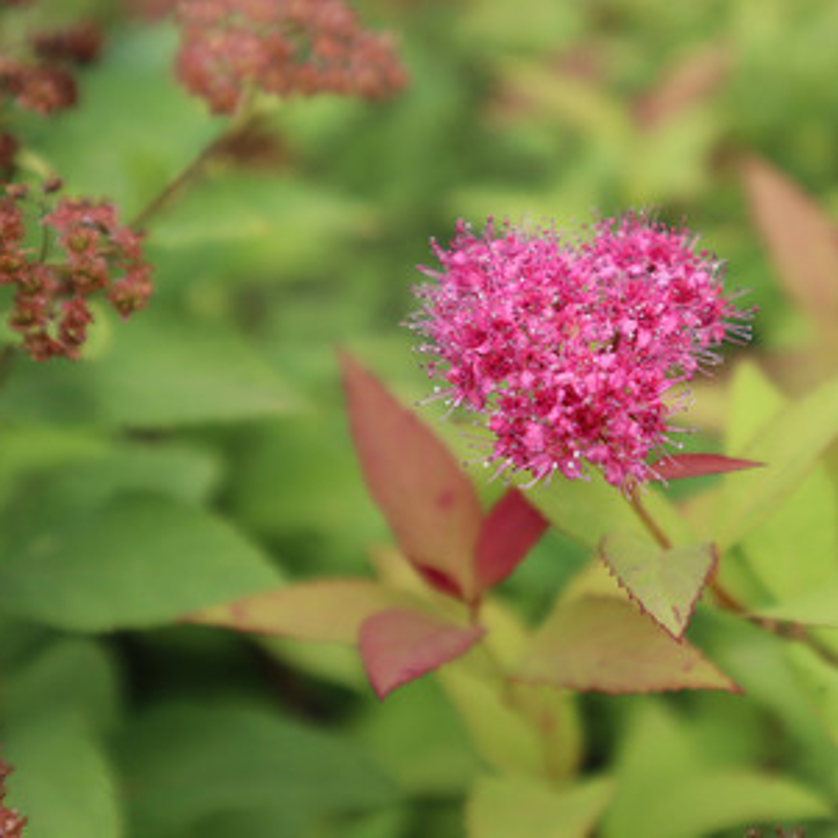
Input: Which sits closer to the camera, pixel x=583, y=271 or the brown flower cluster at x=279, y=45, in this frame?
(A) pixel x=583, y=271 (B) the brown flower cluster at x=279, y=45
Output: (A) pixel x=583, y=271
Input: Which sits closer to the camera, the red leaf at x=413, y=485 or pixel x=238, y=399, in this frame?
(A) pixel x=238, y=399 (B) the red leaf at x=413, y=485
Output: (B) the red leaf at x=413, y=485
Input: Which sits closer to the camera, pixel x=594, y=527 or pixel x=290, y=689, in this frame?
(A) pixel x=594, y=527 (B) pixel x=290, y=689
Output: (A) pixel x=594, y=527
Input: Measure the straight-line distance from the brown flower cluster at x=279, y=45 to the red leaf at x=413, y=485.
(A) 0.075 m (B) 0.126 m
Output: (A) 0.075 m
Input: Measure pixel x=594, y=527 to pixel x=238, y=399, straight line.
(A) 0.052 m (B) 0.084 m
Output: (B) 0.084 m
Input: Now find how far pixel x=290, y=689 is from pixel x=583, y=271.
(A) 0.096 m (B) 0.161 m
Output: (B) 0.161 m
